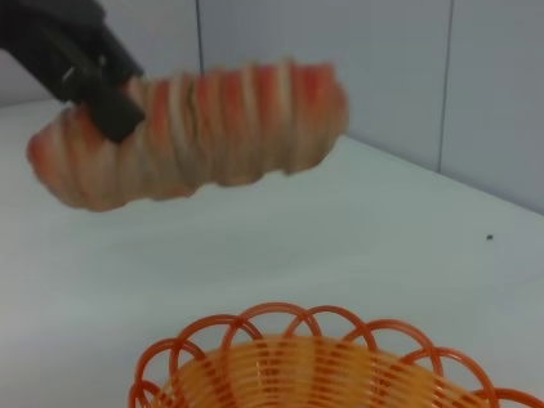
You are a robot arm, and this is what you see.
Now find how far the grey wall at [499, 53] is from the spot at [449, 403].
About 32.5 cm, straight-line.
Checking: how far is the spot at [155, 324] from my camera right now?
Around 43.1 cm.
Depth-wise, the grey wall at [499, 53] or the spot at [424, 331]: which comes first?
Going with the spot at [424, 331].
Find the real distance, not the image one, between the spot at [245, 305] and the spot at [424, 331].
It comes to 10.2 cm.
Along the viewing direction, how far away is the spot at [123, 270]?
Maybe 49.4 cm.
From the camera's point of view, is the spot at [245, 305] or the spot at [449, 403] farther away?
the spot at [245, 305]
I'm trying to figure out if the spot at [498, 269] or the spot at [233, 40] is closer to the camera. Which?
It's the spot at [498, 269].
